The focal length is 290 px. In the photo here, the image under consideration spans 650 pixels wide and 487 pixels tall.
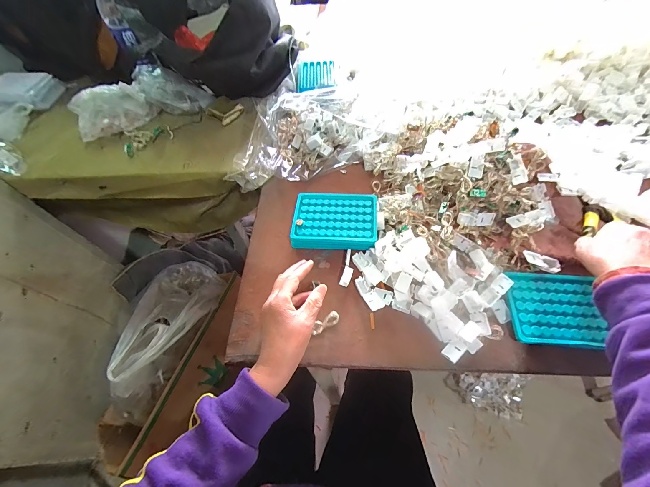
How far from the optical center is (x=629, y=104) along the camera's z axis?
1.916 feet

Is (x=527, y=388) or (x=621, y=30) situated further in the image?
(x=527, y=388)

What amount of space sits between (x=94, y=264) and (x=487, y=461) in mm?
1260

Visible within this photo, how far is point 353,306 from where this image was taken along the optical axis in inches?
15.87

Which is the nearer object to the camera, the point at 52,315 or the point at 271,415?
the point at 271,415

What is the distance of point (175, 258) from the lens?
88.5 centimetres

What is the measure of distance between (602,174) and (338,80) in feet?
1.884

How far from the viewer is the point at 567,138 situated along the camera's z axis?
0.531 m

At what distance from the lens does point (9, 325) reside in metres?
0.532

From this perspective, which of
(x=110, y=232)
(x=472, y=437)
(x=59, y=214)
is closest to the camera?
(x=59, y=214)

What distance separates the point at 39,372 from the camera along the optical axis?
1.921ft

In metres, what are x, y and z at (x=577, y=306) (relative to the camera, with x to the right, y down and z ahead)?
(0.329, 0.082, 0.375)

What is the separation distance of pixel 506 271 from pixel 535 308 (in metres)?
0.058

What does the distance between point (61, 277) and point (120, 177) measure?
0.322 metres

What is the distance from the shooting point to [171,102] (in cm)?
65.3

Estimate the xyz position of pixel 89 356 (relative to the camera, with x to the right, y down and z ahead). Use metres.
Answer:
(-0.569, 0.272, 0.691)

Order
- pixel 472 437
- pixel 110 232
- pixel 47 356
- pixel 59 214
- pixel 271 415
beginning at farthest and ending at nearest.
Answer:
pixel 110 232 → pixel 472 437 → pixel 59 214 → pixel 47 356 → pixel 271 415

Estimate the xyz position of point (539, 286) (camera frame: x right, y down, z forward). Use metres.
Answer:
(0.293, 0.059, 0.394)

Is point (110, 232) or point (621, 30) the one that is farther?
point (110, 232)

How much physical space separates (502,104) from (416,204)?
39.1 cm

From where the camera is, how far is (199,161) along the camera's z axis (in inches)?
21.60

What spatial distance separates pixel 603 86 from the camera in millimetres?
616

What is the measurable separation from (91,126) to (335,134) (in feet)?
1.805
